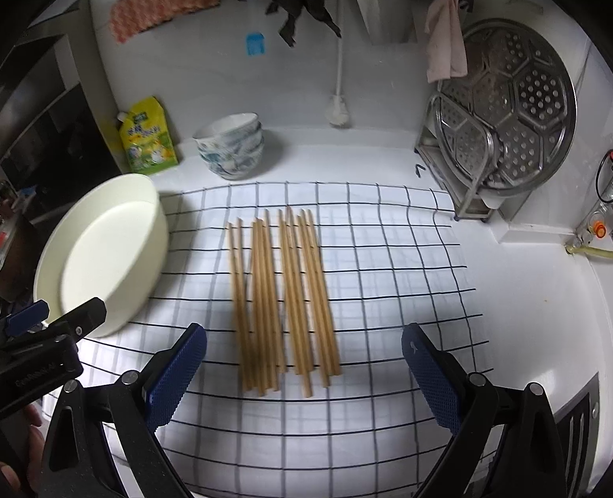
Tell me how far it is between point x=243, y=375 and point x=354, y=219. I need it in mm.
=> That's roughly 263 millimetres.
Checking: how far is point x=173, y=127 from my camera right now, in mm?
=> Close to 428 millimetres.
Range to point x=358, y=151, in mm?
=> The depth is 474 millimetres.
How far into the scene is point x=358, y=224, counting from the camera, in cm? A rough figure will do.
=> About 35 centimetres from the camera.
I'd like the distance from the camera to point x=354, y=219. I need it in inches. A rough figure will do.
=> That's 14 inches.
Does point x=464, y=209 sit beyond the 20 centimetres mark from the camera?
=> yes
